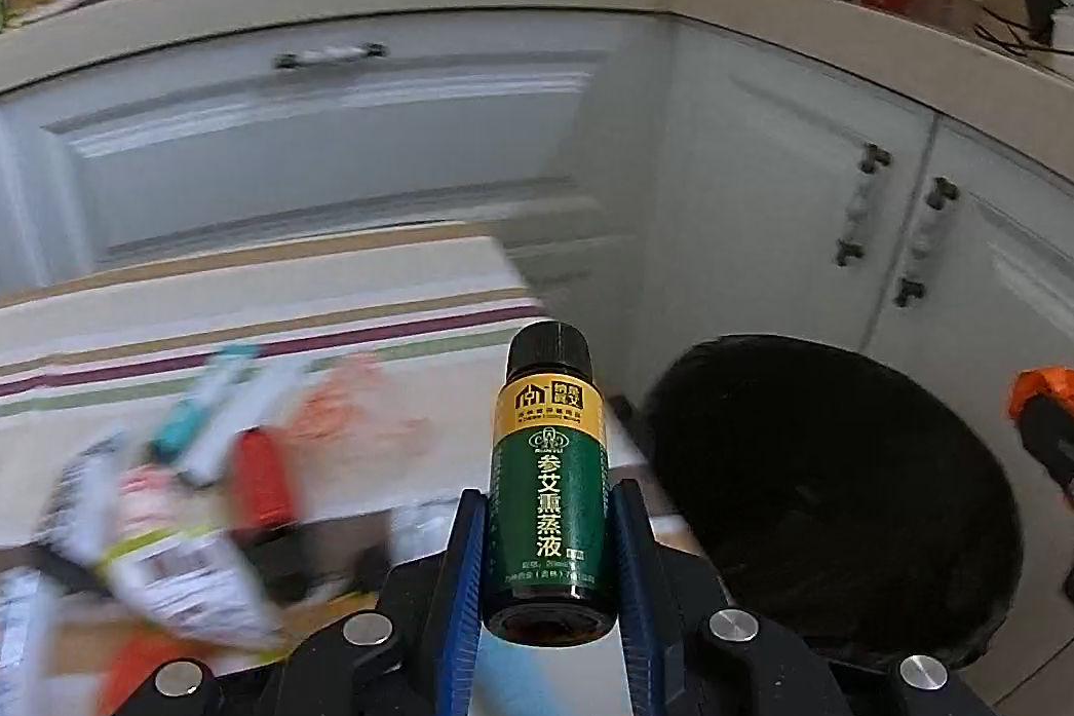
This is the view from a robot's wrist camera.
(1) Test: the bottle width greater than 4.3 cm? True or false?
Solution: false
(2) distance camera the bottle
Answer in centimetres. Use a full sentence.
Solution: The bottle has a depth from the camera of 11.2 cm.
